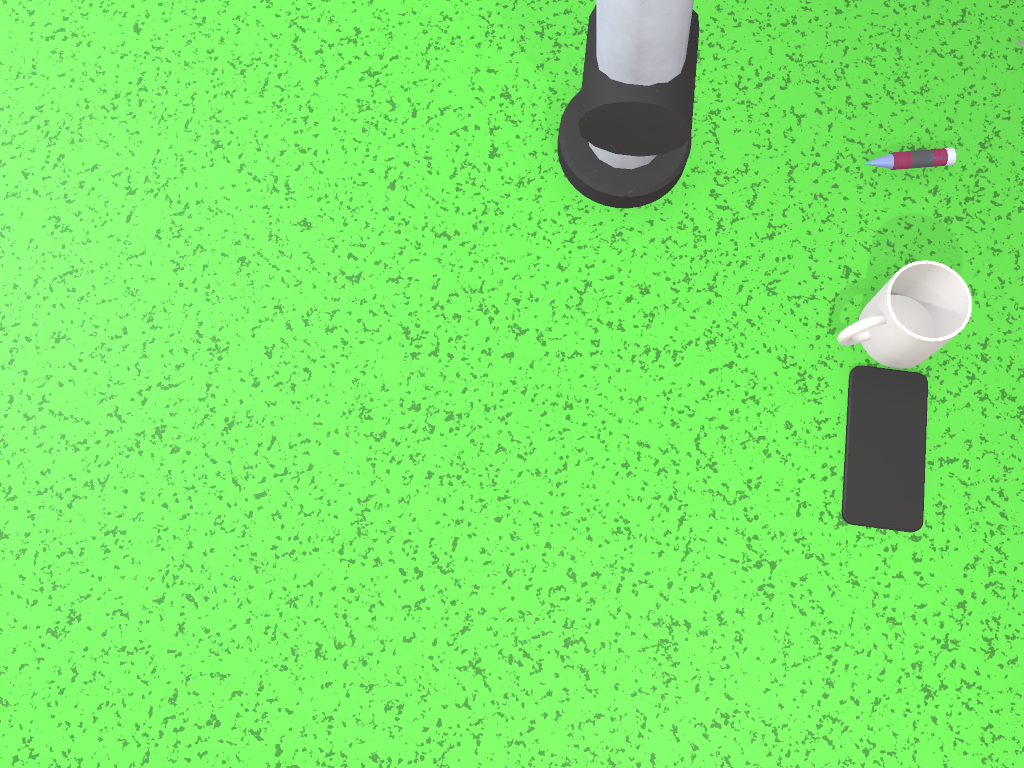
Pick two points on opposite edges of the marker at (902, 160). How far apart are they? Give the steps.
True size ~ 9.0 cm
Edge pixels: (864, 163), (956, 156)
Apparent size = sqrt((956 - 864)**2 + (163 - 156)**2) = 92 px
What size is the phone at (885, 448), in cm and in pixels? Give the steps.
True size ~ 15.1 cm
Edge pixels: (881, 528), (890, 369)
Apparent size = sqrt((890 - 881)**2 + (528 - 369)**2) = 159 px
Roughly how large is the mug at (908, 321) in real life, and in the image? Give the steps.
True size ~ 10.8 cm
Edge pixels: (874, 359), (955, 272)
Apparent size = sqrt((955 - 874)**2 + (359 - 272)**2) = 119 px
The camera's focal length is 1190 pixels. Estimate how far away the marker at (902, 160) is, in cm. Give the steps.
Depth = focal length * true size / apparent size = 1190 * 9.0 / 92 = 116.4 cm
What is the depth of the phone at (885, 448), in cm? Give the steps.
Depth = focal length * true size / apparent size = 1190 * 15.1 / 159 = 113.0 cm
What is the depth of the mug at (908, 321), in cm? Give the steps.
Depth = focal length * true size / apparent size = 1190 * 10.8 / 119 = 108.0 cm
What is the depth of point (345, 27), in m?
1.218
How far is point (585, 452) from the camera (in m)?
1.103
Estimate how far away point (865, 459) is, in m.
1.098
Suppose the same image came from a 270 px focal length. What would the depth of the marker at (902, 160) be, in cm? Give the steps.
Depth = focal length * true size / apparent size = 270 * 9.0 / 92 = 26.4 cm
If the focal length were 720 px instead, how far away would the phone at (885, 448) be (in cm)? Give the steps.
Depth = focal length * true size / apparent size = 720 * 15.1 / 159 = 68.4 cm
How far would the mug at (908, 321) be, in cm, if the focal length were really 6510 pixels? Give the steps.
Depth = focal length * true size / apparent size = 6510 * 10.8 / 119 = 590.8 cm
